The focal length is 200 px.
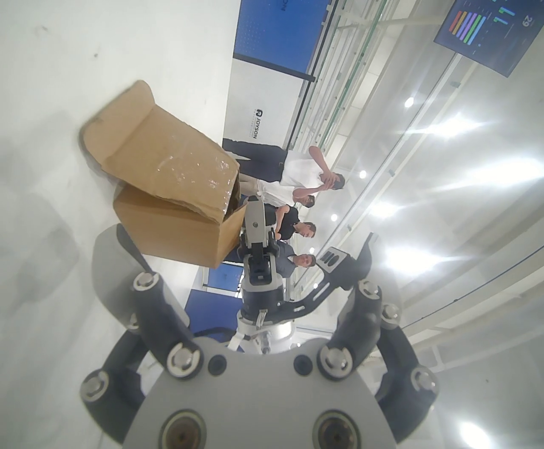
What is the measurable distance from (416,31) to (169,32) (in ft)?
16.636

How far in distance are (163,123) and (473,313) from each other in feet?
20.135

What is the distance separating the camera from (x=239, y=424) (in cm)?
4.7

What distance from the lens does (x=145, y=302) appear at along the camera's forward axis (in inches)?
2.97

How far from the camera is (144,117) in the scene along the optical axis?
0.471 feet

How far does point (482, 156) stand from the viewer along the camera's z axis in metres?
3.059

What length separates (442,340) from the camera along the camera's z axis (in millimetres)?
4360

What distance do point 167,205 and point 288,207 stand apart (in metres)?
2.349

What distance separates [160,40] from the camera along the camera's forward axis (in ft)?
0.483

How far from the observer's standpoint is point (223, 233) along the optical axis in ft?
0.531

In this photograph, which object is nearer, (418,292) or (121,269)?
(121,269)

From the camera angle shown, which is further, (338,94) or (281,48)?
(338,94)

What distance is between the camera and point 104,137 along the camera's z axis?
0.112 m

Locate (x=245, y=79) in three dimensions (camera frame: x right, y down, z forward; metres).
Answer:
(-0.235, -1.847, 2.536)

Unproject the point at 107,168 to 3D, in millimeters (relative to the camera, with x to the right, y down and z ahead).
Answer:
(-92, -33, 116)

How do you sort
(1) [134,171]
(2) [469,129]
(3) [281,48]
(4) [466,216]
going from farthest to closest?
(4) [466,216], (2) [469,129], (3) [281,48], (1) [134,171]

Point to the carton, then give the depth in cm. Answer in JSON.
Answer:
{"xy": [170, 191], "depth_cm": 12.9}

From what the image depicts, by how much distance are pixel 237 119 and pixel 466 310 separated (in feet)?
18.811
